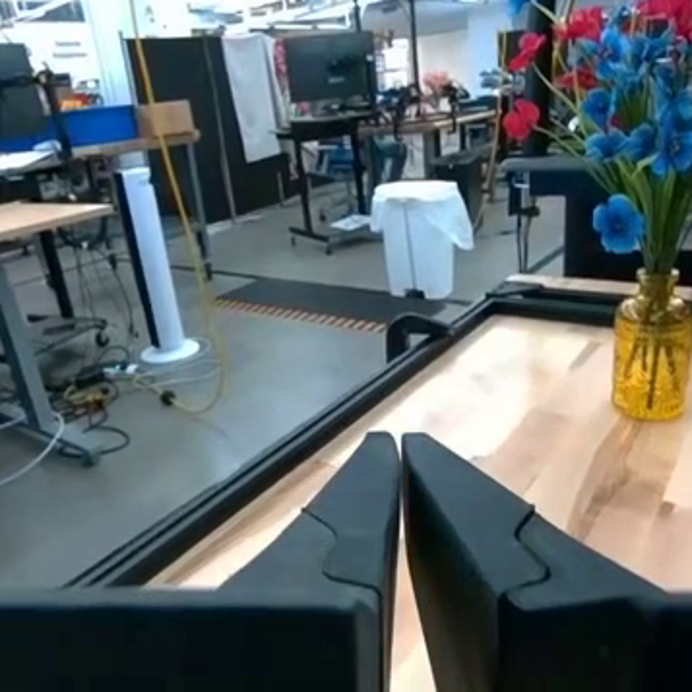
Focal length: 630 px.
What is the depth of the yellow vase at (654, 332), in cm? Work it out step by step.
Physical size ~ 12.5 cm
Opposite edges: (651, 420), (656, 276)
Apparent size = sqrt((656 - 651)**2 + (420 - 276)**2) = 144 px
Distance from the camera = focal length * physical size / apparent size = 630 * 12.5 / 144 = 54.7 cm
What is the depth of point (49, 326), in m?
3.443
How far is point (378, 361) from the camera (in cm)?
284.7
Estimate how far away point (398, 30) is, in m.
5.022
